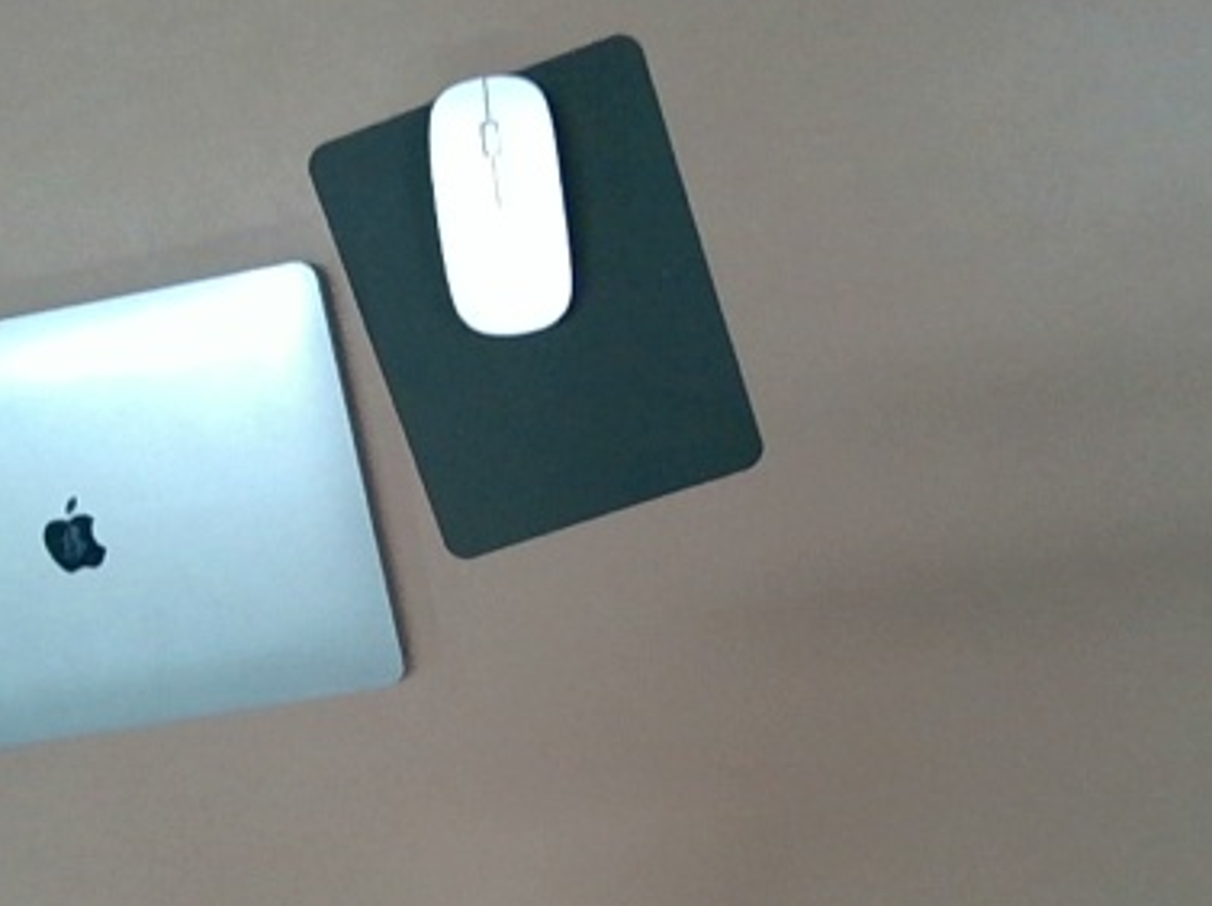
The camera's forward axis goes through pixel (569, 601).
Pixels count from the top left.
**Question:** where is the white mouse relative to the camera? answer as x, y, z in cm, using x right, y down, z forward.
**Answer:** -3.2, -18.4, 56.3

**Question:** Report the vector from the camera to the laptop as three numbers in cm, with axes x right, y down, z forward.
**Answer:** -25.4, -4.0, 62.3

